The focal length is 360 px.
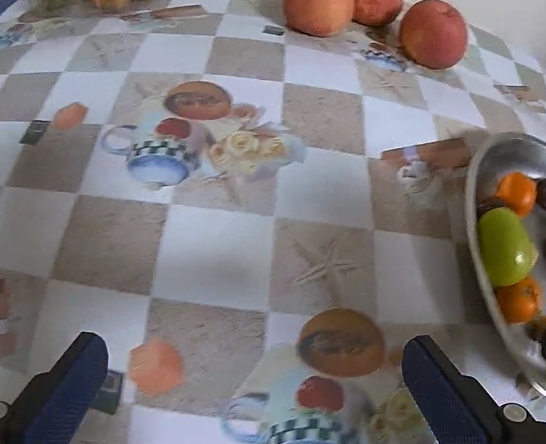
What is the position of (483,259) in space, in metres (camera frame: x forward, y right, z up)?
(0.195, 0.133, -0.023)

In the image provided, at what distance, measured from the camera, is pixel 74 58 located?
26.9 centimetres

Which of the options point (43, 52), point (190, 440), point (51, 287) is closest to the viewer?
point (190, 440)

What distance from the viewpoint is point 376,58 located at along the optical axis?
319 mm

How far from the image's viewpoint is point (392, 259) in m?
0.219

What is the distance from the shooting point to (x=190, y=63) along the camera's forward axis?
0.275m

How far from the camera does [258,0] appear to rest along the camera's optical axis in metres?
0.354

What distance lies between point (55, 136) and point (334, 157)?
0.690 feet

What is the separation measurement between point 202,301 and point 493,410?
15.5 centimetres

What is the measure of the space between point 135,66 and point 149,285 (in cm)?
19.3

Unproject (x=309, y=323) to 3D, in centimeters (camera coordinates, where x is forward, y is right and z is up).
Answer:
(19.3, 2.1, -5.7)

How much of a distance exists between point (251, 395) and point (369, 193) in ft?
0.500

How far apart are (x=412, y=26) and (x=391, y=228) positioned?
0.742 feet

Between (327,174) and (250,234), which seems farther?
(327,174)

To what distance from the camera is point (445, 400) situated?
0.078 metres

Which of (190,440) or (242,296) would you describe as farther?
(242,296)

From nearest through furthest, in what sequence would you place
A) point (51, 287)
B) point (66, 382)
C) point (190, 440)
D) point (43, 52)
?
point (66, 382) < point (190, 440) < point (51, 287) < point (43, 52)

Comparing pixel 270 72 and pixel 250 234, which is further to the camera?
pixel 270 72

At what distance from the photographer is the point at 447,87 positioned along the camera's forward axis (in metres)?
0.315

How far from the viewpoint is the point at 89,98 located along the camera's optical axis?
0.812ft

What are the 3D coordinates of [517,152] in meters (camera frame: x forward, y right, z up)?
(0.260, 0.220, 0.063)

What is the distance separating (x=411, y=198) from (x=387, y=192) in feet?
0.064

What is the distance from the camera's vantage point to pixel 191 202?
0.717ft
